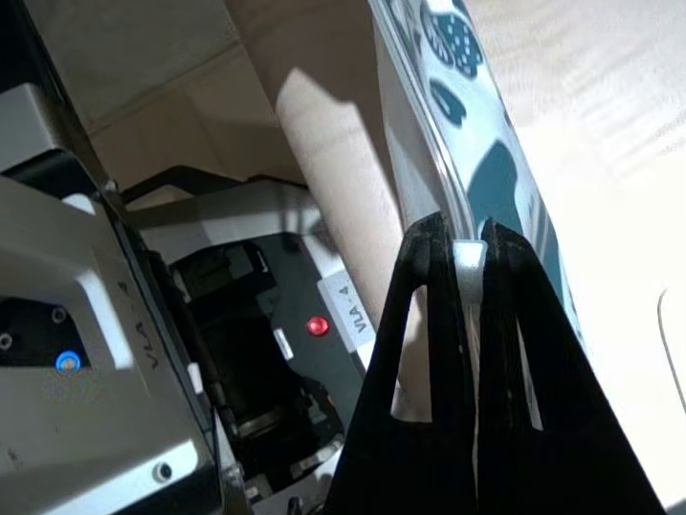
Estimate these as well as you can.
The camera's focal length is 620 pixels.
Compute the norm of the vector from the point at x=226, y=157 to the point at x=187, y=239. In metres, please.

About 0.348 metres apart.

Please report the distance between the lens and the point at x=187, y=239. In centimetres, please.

Close to 86.4 centimetres.

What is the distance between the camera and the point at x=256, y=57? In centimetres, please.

I'd estimate 33.3 centimetres.

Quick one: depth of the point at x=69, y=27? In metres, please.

That's 1.275 metres.

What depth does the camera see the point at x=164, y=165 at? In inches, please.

Close to 46.8 inches.

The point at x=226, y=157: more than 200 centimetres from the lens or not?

no

